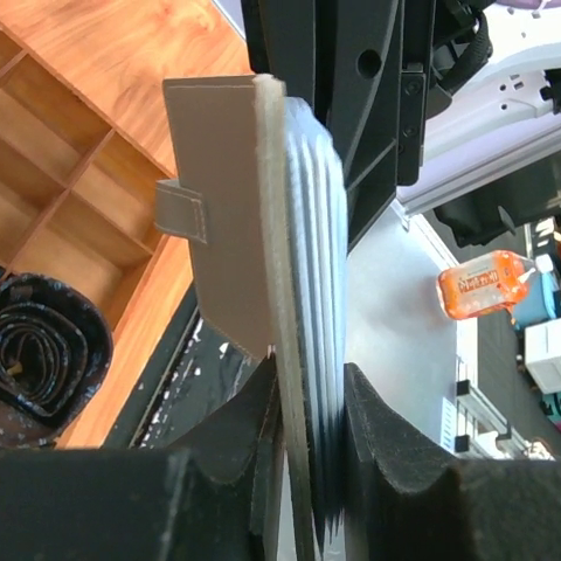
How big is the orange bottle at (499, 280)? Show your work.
True size: about 17.0 cm
Opposite edges: (439, 295), (533, 272)
Apparent size = sqrt((533 - 439)^2 + (295 - 272)^2) = 97 px
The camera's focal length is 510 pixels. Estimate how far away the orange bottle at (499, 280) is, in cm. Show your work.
Distance from the camera = focal length * true size / apparent size = 510 * 17.0 / 97 = 89.4 cm
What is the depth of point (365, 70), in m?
0.175
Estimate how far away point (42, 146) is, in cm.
42.3
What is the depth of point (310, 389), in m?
0.105
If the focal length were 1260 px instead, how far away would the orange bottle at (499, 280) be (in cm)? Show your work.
Distance from the camera = focal length * true size / apparent size = 1260 * 17.0 / 97 = 220.8 cm
